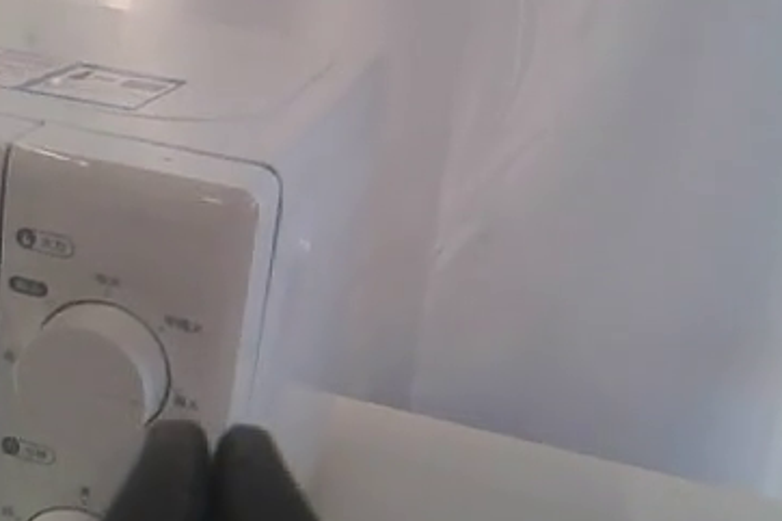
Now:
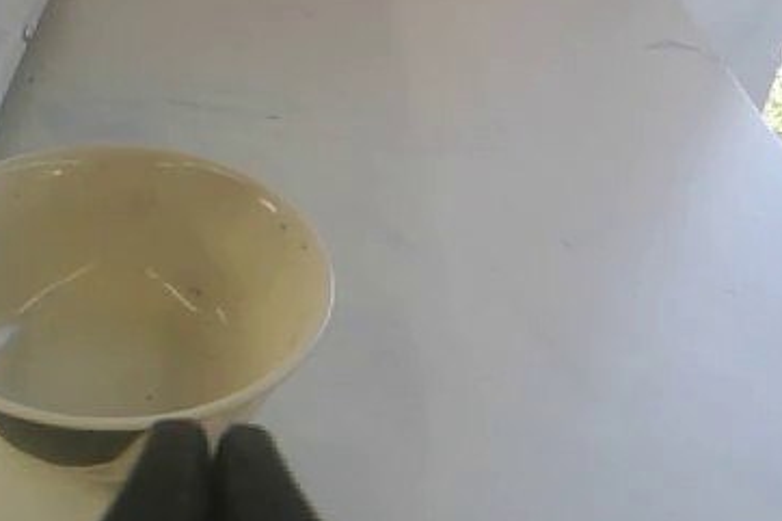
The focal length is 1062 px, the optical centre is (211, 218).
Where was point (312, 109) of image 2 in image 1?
out of view
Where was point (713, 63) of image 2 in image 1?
out of view
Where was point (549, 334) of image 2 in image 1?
out of view
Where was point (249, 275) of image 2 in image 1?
out of view
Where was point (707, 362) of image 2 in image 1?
out of view
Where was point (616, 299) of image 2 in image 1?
out of view
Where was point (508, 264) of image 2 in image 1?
out of view
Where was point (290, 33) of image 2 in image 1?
out of view
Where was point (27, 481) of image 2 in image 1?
out of view
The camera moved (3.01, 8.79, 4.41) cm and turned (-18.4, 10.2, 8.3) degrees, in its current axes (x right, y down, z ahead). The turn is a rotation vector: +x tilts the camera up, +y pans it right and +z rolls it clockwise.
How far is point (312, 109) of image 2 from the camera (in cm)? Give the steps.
In image 1: out of view, so can't triangulate
Estimated depth ~ 50.3 cm
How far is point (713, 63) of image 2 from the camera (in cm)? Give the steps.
In image 1: out of view, so can't triangulate
Estimated depth ~ 56.4 cm
